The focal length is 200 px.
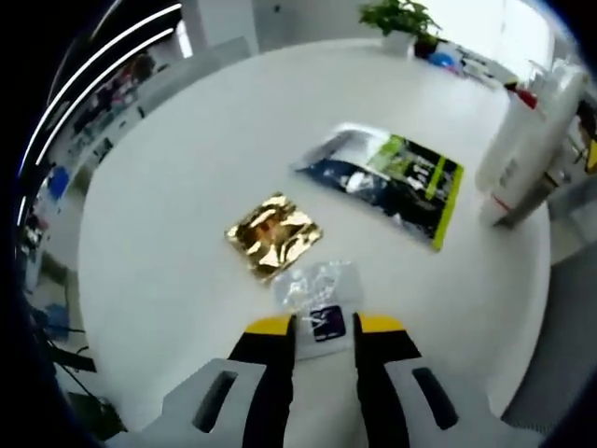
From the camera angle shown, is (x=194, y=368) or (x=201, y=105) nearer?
(x=194, y=368)

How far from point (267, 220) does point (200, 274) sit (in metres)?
0.075

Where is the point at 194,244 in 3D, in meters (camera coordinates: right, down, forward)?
(-0.114, 0.013, 0.158)

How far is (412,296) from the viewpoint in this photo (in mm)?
124

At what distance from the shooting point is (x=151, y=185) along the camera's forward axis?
0.212 meters

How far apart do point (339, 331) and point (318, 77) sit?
0.455 meters

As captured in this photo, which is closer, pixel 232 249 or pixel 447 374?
pixel 447 374

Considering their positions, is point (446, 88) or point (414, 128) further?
point (446, 88)

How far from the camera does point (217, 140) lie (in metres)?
0.237

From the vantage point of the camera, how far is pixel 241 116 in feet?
0.875

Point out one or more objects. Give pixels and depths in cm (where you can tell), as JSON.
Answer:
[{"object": "potted plant", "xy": [401, 15]}, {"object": "gold foil sachet", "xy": [275, 234], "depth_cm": 15.6}, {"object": "white tube", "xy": [524, 140]}, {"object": "dark label", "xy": [327, 324], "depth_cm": 12.1}, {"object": "white table", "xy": [159, 187], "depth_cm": 20.6}]

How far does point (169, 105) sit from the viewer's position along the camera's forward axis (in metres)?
0.425

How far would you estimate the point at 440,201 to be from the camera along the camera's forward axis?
0.522ft

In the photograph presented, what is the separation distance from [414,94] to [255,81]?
0.363m

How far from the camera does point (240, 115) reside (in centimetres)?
26.9

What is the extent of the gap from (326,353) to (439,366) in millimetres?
84

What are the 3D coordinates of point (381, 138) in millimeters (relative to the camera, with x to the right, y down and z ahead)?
(75, -106, 206)

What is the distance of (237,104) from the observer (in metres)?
0.299
